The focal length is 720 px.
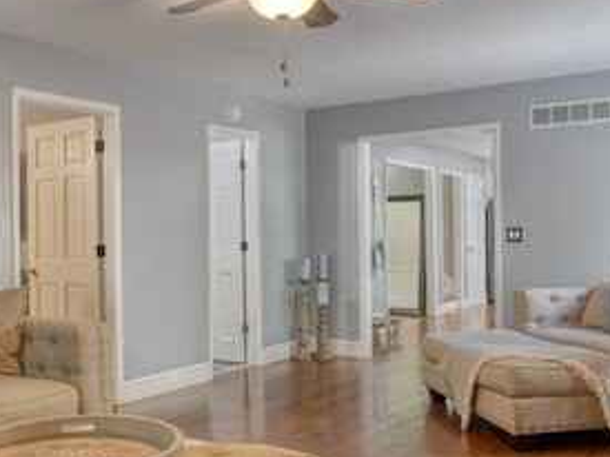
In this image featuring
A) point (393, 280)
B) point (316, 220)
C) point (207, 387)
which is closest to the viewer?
point (207, 387)

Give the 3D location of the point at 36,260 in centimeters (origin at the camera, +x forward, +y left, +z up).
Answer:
(529, 202, -24)

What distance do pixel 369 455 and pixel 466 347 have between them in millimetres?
1030

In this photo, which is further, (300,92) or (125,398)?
(300,92)

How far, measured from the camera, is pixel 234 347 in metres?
6.44

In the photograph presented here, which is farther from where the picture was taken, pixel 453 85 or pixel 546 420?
pixel 453 85

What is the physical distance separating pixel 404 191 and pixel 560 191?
14.3 ft

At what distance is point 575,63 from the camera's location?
5.38m

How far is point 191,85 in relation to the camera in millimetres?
5615

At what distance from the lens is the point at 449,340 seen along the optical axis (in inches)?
184

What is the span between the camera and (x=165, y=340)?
5.31 meters

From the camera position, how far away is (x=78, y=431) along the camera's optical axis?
213cm

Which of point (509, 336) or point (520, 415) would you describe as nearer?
point (520, 415)

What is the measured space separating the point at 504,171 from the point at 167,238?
2.81 m

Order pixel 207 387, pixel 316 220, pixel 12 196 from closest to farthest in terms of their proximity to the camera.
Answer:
pixel 12 196 → pixel 207 387 → pixel 316 220

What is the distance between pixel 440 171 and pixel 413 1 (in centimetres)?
622

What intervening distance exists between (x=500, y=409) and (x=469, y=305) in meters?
7.02

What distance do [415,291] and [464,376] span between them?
18.8 ft

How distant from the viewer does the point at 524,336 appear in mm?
4712

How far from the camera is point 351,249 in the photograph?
6783mm

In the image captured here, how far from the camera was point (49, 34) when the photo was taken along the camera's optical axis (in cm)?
425

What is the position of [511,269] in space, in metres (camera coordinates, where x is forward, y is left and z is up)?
(6.00, -1.69, -0.34)

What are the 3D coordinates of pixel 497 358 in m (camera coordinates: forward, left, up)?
(4.08, -1.07, -0.73)
